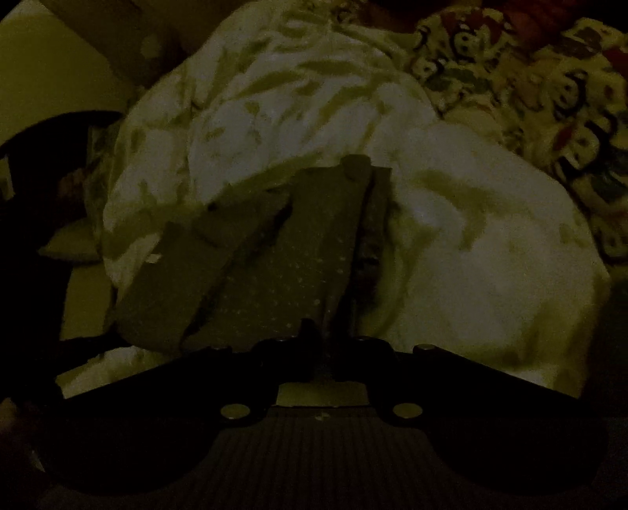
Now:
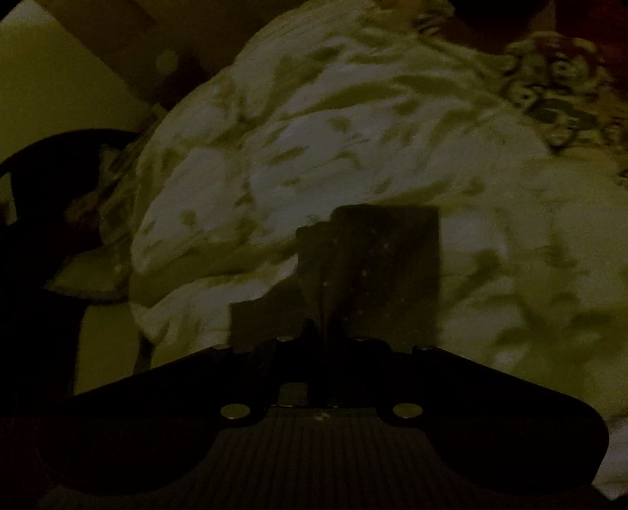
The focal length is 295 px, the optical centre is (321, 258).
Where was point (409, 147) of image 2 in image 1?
[301, 122]
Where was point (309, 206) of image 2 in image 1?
[223, 173]
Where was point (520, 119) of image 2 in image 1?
[414, 90]
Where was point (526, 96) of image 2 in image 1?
[426, 69]
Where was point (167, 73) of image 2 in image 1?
[151, 56]
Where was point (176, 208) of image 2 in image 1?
[135, 179]
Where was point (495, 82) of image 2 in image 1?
[402, 59]
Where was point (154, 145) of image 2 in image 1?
[126, 128]
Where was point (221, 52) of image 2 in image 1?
[202, 35]
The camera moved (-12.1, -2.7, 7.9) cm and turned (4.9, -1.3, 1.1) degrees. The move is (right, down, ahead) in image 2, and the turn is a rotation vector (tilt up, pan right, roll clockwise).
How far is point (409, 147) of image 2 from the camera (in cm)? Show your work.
Same point in image 1: (301, 122)
Lens distortion: too large to triangulate
Estimated depth ~ 30.4 cm
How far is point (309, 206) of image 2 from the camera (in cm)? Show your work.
Same point in image 1: (223, 173)
Lens distortion: too large to triangulate
Estimated depth ~ 33.1 cm
